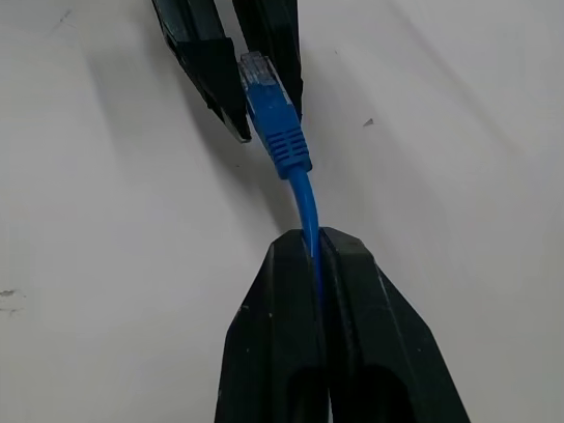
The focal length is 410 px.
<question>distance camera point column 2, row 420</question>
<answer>0.118 meters or so.</answer>
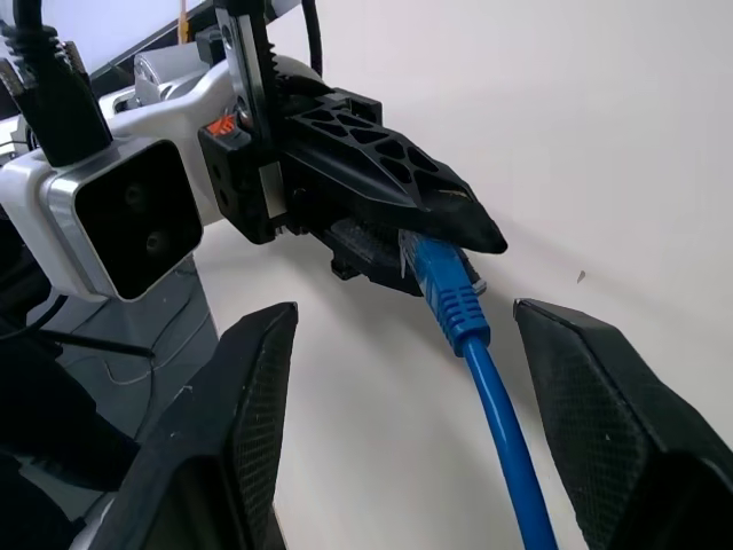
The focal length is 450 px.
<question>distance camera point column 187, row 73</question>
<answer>0.180 meters or so.</answer>
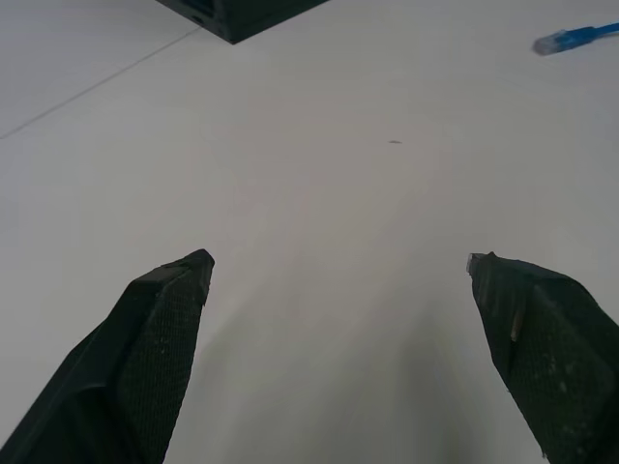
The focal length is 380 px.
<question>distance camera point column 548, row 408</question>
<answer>0.067 meters or so.</answer>
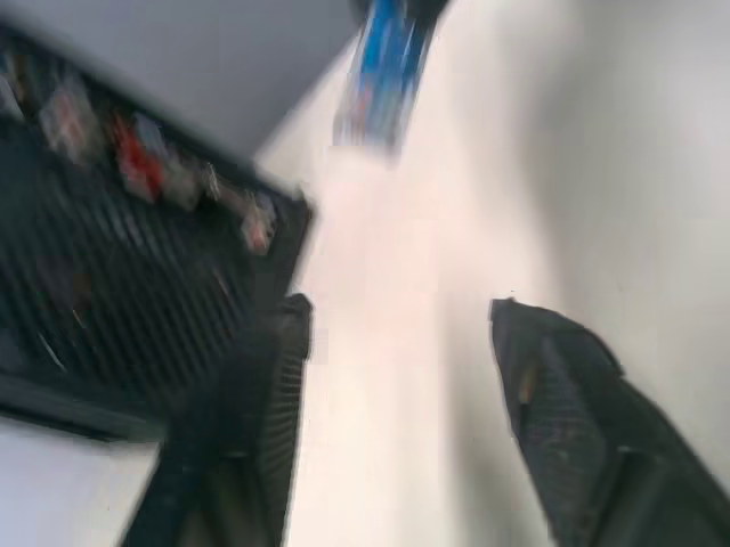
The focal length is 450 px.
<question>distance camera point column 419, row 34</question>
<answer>0.078 meters or so.</answer>
